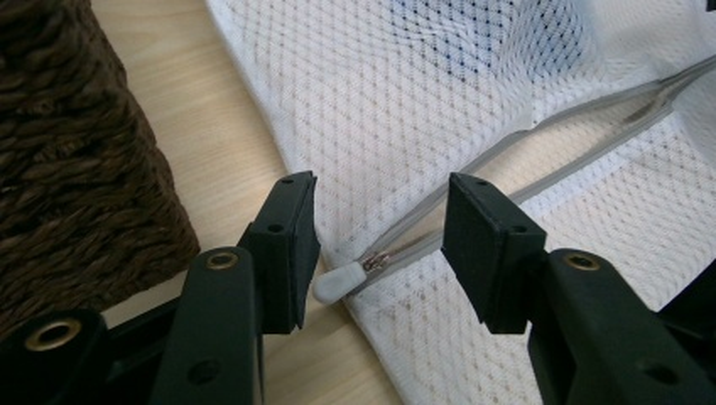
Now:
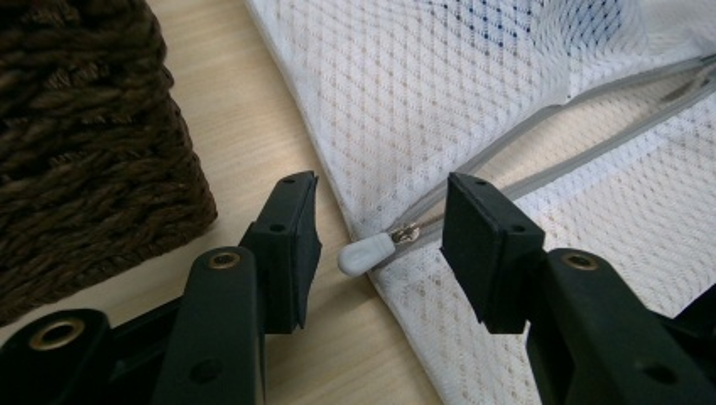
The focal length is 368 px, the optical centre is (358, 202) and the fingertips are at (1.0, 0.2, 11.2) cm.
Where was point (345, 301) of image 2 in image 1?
[321, 328]
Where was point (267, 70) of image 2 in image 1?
[247, 108]
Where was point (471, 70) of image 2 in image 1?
[437, 104]
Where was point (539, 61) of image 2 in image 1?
[500, 94]
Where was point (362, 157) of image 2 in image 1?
[336, 190]
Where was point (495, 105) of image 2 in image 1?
[459, 137]
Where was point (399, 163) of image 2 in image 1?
[370, 194]
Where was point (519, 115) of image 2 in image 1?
[482, 145]
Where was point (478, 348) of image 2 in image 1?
[447, 368]
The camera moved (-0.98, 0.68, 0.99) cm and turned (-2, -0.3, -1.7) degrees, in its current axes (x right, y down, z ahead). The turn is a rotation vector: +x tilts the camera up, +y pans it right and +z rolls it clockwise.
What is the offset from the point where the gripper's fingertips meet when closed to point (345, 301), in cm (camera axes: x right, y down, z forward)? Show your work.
Match in image 1: (321, 328)
Lens distortion: small
With the camera's turn undone = (321, 328) rotated by (2, 0.3, 1.7) degrees = (320, 313)
Disparity in x = 320 - 345 = -25 px
Pixels from centre = 320 - 358 = -38 px
Depth = (focal length * move right - pixels from centre * move ahead) / disparity = (368 * (-0.98) - (-38) * 0.99) / (-25) = (-360.64 - (-37.62)) / (-25) = -323.02 / (-25) = 12.9 cm
Right of the camera = (x - centre x) * depth / focal length = (345 - 358) * 12.9 / 368 = -0.5 cm
Down from the camera = (y - centre y) * depth / focal length = (301 - 202) * 12.9 / 368 = 3.5 cm
Offset = (right, down, depth) - fingertips = (-0.5, 3.5, 12.9) - (1.0, 0.2, 11.2) = (-1.5, 3.3, 1.7) cm
Between the fingers? no
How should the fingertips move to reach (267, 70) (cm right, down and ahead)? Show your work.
Match in image 1: (247, 108)
Lens distortion: small
With the camera's turn undone = (247, 108) rotated by (2, 0.3, 1.7) degrees = (251, 91)
Disparity in y = 91 - 70 = 21 px
Pixels from centre = 91 - 202 = -111 px
Depth = (focal length * move down - pixels from centre * move ahead) / disparity = (368 * 0.68 - (-111) * 0.99) / 21 = (250.24 - (-109.89)) / 21 = 360.13 / 21 = 17.1 cm
Right of the camera = (x - centre x) * depth / focal length = (267 - 358) * 17.1 / 368 = -4.2 cm
Down from the camera = (y - centre y) * depth / focal length = (70 - 202) * 17.1 / 368 = -6.1 cm
Offset = (right, down, depth) - fingertips = (-4.2, -6.1, 17.1) - (1.0, 0.2, 11.2) = (-5.2, -6.3, 5.9) cm
Between the fingers? no
